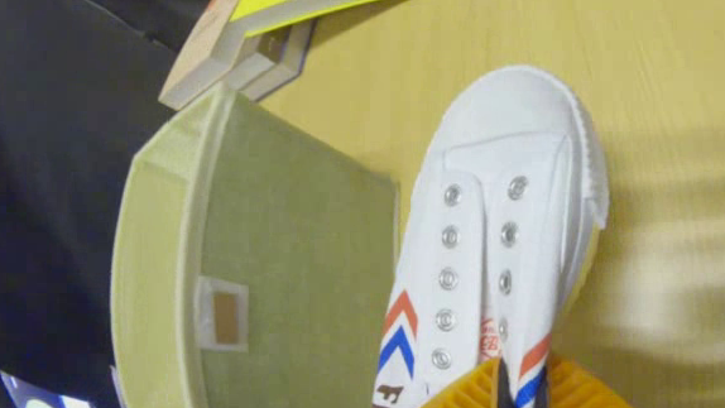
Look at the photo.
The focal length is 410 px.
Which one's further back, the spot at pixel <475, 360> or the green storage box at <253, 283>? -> green storage box at <253, 283>
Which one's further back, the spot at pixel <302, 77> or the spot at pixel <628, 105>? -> spot at pixel <302, 77>
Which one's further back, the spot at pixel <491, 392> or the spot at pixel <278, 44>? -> spot at pixel <278, 44>
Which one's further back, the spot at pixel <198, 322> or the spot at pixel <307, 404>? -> spot at pixel <307, 404>
